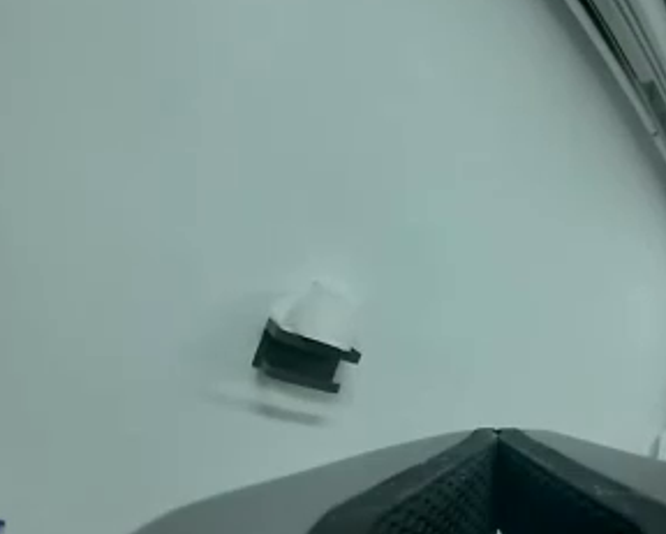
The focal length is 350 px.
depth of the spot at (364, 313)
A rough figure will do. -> 76 cm
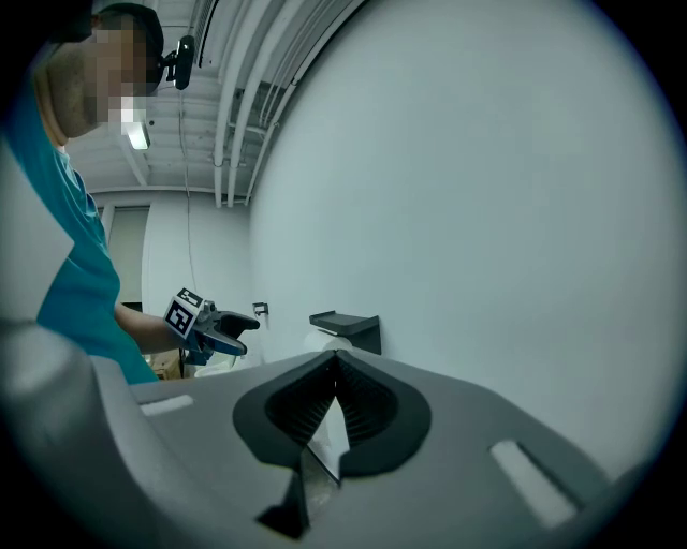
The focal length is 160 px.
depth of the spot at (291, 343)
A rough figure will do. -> 81 cm
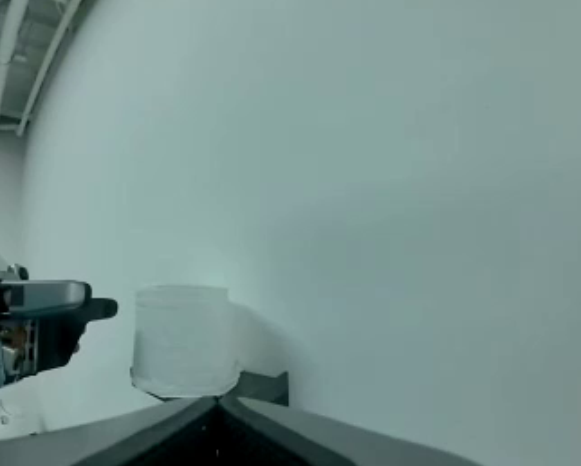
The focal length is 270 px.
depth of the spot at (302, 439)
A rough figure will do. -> 7 cm
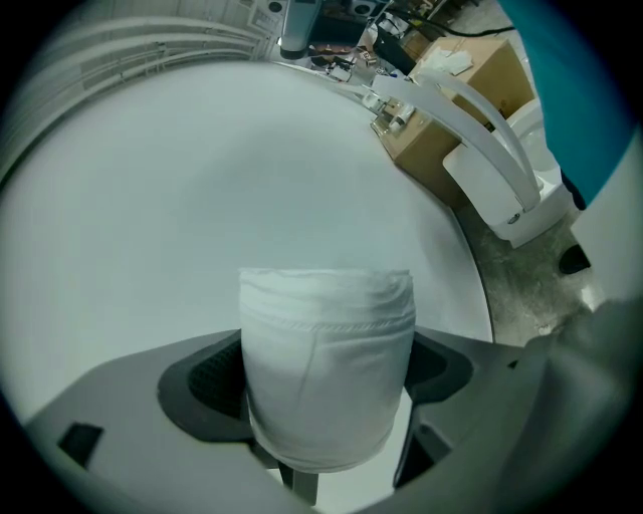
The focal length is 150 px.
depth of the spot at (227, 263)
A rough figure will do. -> 17 cm
